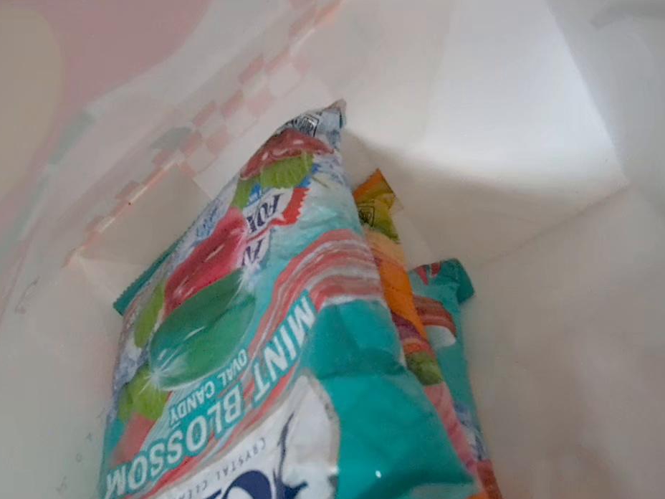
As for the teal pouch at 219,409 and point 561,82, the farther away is point 561,82.
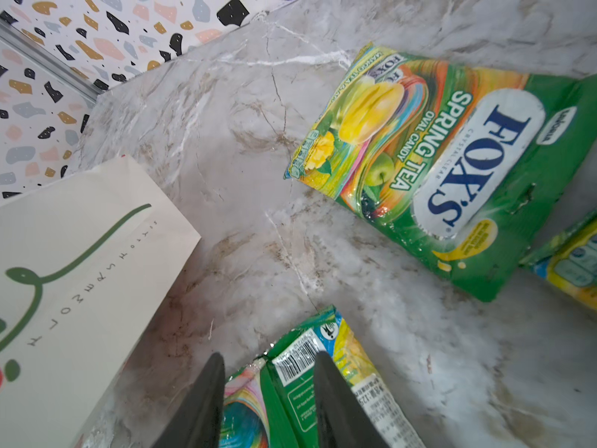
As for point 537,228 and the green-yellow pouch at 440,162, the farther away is the green-yellow pouch at 440,162.
